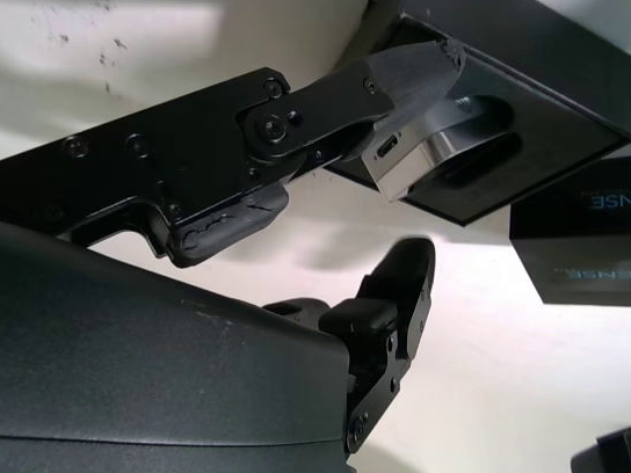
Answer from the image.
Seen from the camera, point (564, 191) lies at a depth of 0.207 metres.
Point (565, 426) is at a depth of 0.972 metres.
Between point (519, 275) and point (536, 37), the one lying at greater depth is point (519, 275).
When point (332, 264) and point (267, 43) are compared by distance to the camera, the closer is point (267, 43).
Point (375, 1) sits 0.159 metres from the camera.
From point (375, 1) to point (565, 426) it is 1.076 metres.
